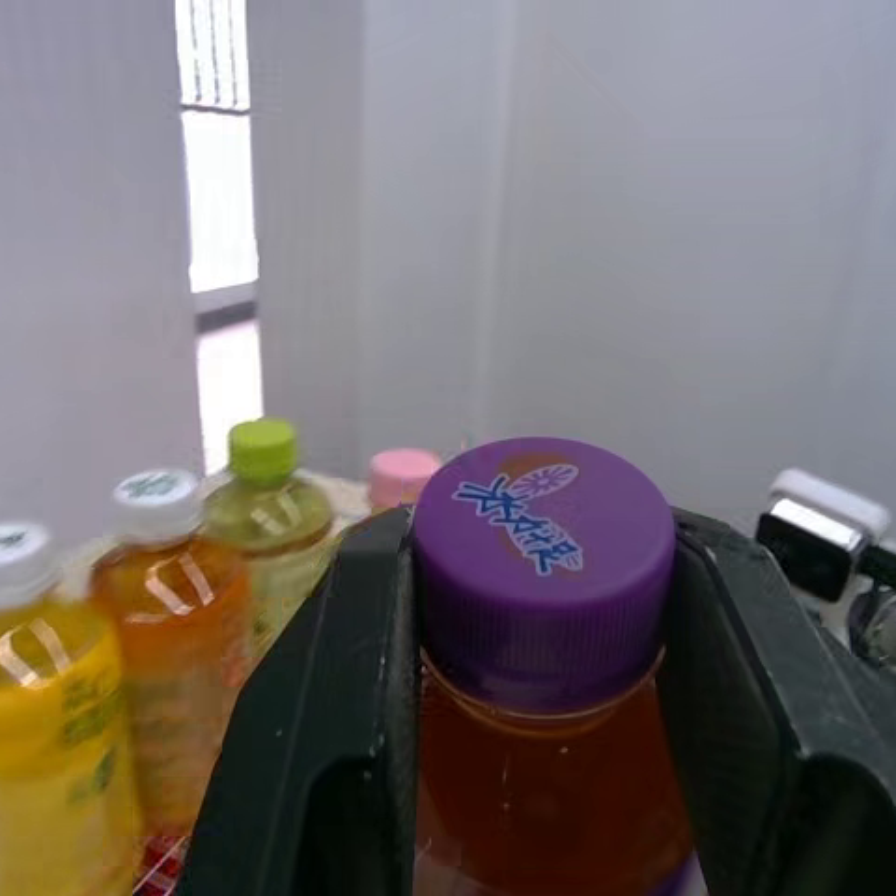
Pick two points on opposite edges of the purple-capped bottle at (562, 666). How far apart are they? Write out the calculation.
True size ≈ 2.7 cm
Opposite edges: (425, 667), (656, 666)
Size in the image = √((656 − 425)² + (667 − 666)²) = 231 px
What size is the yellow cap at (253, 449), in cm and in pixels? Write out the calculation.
True size ≈ 2.9 cm
Opposite edges: (230, 449), (295, 449)
Size in the image = 295 − 230 = 65 px
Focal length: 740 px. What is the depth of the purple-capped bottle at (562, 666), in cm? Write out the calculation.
Distance from the camera = focal length × true size / size in the image = 740 × 2.7 / 231 = 8.6 cm
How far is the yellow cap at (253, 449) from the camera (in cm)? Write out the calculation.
Distance from the camera = focal length × true size / size in the image = 740 × 2.9 / 65 = 33.0 cm
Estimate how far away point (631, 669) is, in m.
0.081
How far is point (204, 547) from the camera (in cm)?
30.6
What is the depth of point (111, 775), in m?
0.276
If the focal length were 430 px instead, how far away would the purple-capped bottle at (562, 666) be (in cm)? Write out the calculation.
Distance from the camera = focal length × true size / size in the image = 430 × 2.7 / 231 = 5.0 cm
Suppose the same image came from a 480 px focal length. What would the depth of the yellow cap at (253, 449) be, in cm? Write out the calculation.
Distance from the camera = focal length × true size / size in the image = 480 × 2.9 / 65 = 21.4 cm
